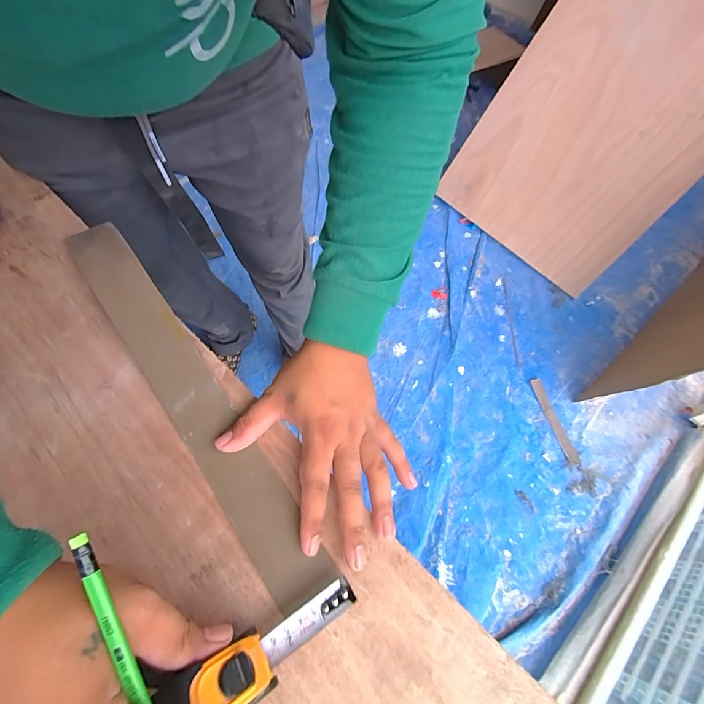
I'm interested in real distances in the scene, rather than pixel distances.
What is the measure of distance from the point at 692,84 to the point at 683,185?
0.318 m

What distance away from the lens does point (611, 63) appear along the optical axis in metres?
1.072

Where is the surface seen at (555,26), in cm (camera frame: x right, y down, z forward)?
(61.6, -98.5, 110.8)

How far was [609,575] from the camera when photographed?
0.801 m

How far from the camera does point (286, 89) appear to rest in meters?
0.445

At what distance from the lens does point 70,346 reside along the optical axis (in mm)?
351

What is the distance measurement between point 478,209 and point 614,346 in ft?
2.074

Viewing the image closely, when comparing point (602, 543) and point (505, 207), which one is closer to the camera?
point (602, 543)

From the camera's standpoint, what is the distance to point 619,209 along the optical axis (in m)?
1.078

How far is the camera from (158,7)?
19.8cm

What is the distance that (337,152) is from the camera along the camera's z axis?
0.992 feet

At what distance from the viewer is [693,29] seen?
1003 mm

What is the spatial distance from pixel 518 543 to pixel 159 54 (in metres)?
1.026

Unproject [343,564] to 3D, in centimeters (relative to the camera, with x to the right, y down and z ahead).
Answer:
(-0.7, 15.8, 27.3)

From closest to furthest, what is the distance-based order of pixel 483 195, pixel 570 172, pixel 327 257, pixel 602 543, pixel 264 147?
1. pixel 327 257
2. pixel 264 147
3. pixel 602 543
4. pixel 570 172
5. pixel 483 195

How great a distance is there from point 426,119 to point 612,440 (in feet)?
3.350

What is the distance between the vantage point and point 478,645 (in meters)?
0.253

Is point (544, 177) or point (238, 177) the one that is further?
point (544, 177)

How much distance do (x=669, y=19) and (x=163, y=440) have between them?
5.279ft

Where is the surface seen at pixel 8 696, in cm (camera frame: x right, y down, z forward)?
(-14.3, 14.4, 15.3)

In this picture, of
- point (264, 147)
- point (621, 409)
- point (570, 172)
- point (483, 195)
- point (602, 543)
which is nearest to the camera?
point (264, 147)

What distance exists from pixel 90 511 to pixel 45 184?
0.405 m

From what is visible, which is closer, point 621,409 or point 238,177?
point 238,177
